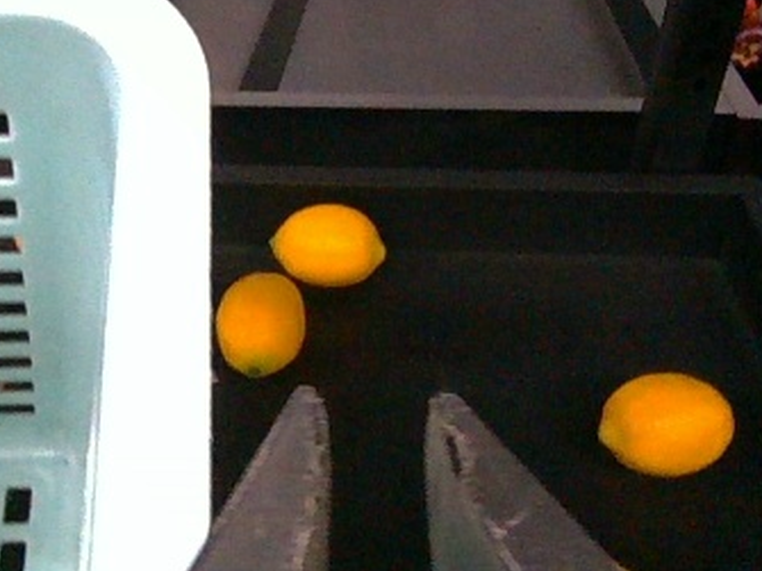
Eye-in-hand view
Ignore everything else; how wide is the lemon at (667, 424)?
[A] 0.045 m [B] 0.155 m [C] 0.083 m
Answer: C
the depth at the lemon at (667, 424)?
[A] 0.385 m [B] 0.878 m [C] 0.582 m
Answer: C
